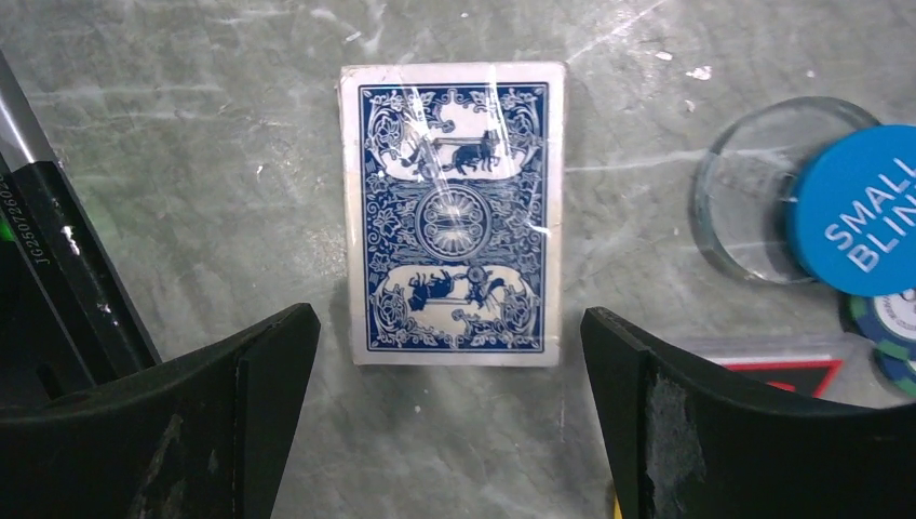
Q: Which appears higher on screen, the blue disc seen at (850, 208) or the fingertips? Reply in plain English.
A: In the picture, the blue disc seen at (850, 208) appears higher than the fingertips.
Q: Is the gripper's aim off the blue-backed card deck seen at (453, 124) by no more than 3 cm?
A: Nope
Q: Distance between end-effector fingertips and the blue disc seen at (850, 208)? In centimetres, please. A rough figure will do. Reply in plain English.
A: Distance from the fingertips to the blue disc seen at (850, 208): 12 cm.
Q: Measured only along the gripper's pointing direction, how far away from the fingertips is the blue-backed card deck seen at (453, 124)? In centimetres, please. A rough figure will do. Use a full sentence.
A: The along-axis distance from the fingertips to the blue-backed card deck seen at (453, 124) works out to 3 cm.
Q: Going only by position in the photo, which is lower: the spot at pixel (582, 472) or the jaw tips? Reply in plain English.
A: The spot at pixel (582, 472) is lower in the photo.
